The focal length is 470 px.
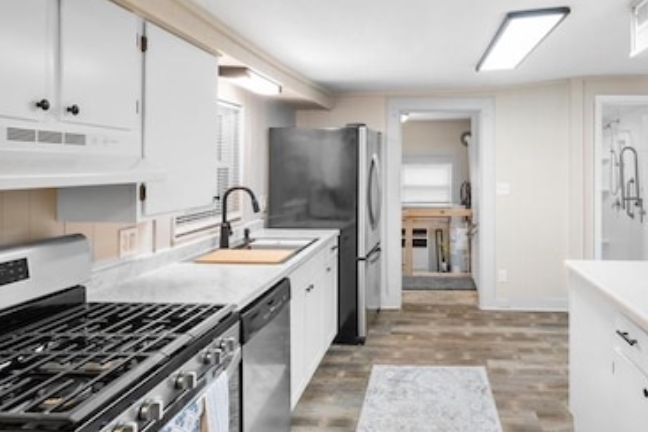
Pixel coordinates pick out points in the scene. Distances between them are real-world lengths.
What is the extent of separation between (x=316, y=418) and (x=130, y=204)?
65.2 inches

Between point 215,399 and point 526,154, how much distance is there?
391 centimetres

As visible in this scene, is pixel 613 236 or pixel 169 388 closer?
pixel 169 388

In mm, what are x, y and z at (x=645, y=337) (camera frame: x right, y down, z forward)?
(1101, 418, 1482)

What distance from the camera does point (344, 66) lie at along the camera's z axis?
145 inches

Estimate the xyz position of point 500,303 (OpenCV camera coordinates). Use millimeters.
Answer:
(1831, 893, 4686)

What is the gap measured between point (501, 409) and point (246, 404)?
62.1 inches

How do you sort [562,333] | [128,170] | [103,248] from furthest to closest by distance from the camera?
[562,333] > [103,248] > [128,170]

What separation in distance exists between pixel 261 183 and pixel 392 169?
1.46 metres

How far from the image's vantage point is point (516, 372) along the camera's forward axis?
3239 millimetres

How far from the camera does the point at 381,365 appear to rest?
3.55m

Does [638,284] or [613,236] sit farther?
[613,236]

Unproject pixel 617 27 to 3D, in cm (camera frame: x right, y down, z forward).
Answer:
(176, -113, 248)

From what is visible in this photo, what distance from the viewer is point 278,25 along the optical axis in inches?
105

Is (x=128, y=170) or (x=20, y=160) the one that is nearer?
(x=20, y=160)

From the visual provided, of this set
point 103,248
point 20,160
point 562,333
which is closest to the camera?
point 20,160

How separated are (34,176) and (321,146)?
108 inches

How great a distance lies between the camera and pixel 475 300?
512 centimetres

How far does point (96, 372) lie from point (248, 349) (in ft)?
2.42

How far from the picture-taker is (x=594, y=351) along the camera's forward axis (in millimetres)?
2009

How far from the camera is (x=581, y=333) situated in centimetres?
217

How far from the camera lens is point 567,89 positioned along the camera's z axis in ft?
14.0

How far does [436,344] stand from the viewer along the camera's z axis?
3907 millimetres
